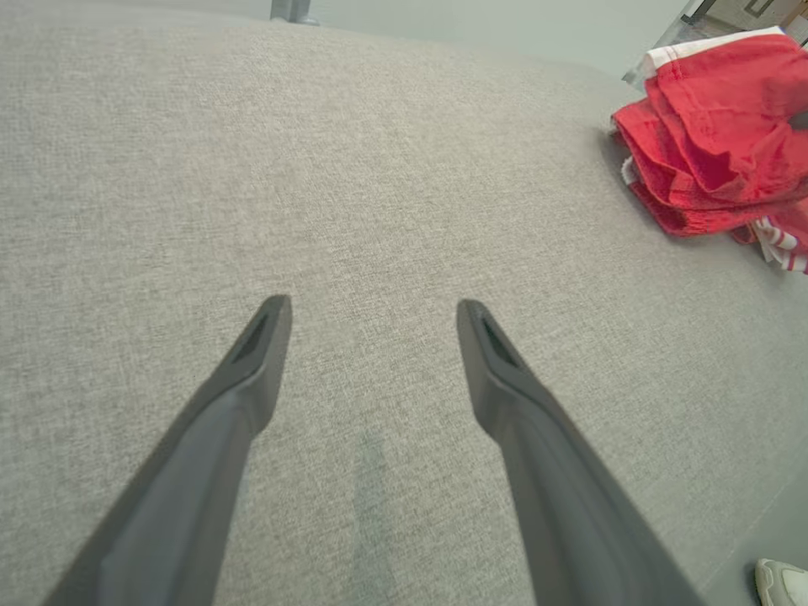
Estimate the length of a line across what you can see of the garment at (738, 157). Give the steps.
Physical size: about 15.1 cm
Endpoints: (707, 233), (788, 36)
Size in the image = sqrt((788 - 707)^2 + (233 - 36)^2) = 213 px
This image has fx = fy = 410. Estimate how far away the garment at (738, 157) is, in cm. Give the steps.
Depth = focal length * physical size / size in the image = 410 * 15.1 / 213 = 29.1 cm
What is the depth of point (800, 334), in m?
0.30
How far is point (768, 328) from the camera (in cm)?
28.7
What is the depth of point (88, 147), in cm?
18.1
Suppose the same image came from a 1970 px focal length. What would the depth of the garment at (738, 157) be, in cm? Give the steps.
Depth = focal length * physical size / size in the image = 1970 * 15.1 / 213 = 139.7 cm
